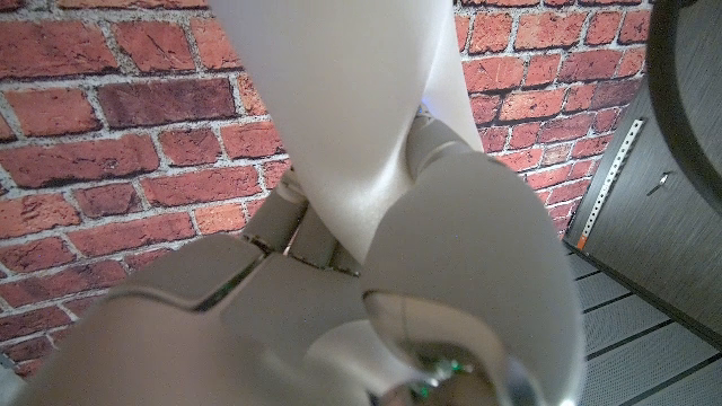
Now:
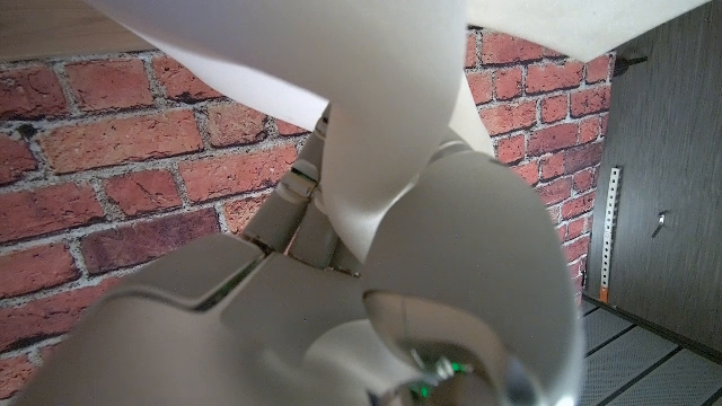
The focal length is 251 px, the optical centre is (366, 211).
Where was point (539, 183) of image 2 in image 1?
[560, 114]
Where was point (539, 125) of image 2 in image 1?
[580, 46]
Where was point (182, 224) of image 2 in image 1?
[196, 91]
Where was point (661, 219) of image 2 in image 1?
[663, 179]
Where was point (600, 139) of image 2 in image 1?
[639, 76]
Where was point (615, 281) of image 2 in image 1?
[596, 232]
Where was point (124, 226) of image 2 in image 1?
[139, 82]
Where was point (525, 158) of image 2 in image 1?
[553, 83]
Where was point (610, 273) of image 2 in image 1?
[595, 224]
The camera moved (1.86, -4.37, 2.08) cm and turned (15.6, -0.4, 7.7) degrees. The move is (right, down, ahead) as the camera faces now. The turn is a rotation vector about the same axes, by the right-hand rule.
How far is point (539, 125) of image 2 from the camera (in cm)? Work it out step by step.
Match in image 1: (580, 46)
Lens distortion: small, but non-square pixels can throw off triangulation
Estimated depth ≈ 61.9 cm
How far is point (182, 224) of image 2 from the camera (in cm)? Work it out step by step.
Match in image 1: (196, 91)
Lens distortion: small, but non-square pixels can throw off triangulation
Estimated depth ≈ 39.8 cm
